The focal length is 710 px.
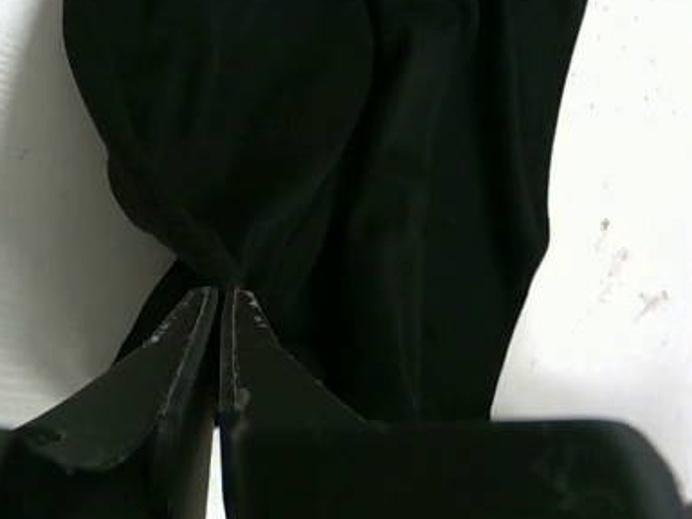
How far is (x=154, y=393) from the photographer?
87 mm

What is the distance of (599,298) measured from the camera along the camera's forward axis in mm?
469

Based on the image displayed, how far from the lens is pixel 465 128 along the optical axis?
0.360 m

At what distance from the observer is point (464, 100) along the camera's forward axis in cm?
35.8

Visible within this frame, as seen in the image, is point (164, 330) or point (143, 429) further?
point (164, 330)

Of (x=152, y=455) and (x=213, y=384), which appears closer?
(x=152, y=455)

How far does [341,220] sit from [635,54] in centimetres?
31.7

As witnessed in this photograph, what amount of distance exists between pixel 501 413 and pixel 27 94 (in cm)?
29.3

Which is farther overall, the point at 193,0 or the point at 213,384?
the point at 193,0

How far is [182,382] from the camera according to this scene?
0.302 ft

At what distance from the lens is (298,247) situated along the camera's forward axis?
0.277 m

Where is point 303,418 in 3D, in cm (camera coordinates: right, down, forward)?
(-0.5, 1.8, 8.1)

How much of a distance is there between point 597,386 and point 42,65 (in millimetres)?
386

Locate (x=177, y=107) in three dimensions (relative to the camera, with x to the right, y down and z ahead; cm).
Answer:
(-5.9, -5.4, 24.0)

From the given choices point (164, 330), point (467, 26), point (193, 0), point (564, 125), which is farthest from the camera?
point (564, 125)

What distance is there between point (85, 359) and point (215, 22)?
129 millimetres

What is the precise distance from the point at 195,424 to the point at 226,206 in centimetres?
15.8

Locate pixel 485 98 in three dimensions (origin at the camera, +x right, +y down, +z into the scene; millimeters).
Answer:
(69, -82, 364)

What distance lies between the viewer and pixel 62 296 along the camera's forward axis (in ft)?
0.714

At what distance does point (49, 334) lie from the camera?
8.46 inches

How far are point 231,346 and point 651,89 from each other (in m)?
0.492

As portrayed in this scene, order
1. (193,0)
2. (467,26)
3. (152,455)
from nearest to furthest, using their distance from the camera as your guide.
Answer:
(152,455), (193,0), (467,26)

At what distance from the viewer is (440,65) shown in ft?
1.093
